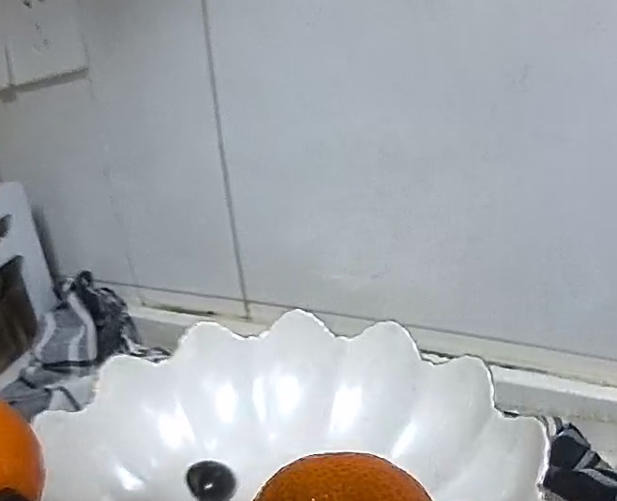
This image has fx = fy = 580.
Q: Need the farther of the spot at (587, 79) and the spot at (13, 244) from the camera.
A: The spot at (13, 244).
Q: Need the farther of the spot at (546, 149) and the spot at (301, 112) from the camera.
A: The spot at (301, 112).
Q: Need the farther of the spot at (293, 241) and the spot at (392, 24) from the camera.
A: The spot at (293, 241).
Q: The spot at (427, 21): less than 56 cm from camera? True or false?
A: True.
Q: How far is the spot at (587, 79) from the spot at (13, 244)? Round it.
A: 42 cm.
